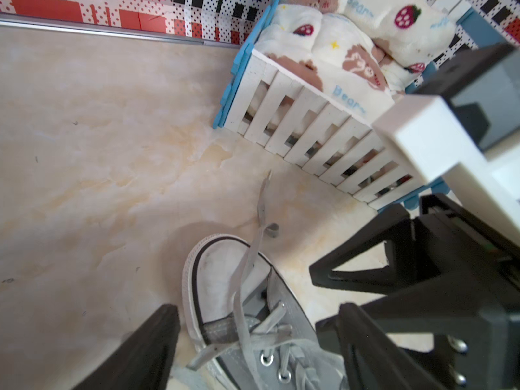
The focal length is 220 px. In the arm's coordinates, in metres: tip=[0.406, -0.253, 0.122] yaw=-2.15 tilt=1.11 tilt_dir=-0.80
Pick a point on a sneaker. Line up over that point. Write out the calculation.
Sneaker: pixel (251, 332)
Where the gripper would land: (212, 330)
Error right in the picture ≈ 0.027 m
Error up in the picture ≈ -0.001 m
Picture right, in the arm's axes = (cos(yaw), sin(yaw)) = (cos(-2.15), sin(-2.15)) = (-0.547, -0.837)
Picture up, in the arm's axes = (-sin(yaw), cos(yaw)) = (0.837, -0.547)
Move = error right * picture right + error up * picture up = 0.027 * (-0.547, -0.837) + (-0.001) * (0.837, -0.547) = (-0.016, -0.022) m
New position = tip + move = (0.406, -0.253) + (-0.016, -0.022) = (0.390, -0.275) m
Length of the move = sqrt((-0.016)^2 + (-0.022)^2) = 0.027 m
Lined up before the move (within 0.02 m)? 0.027 >= 0.02, so no
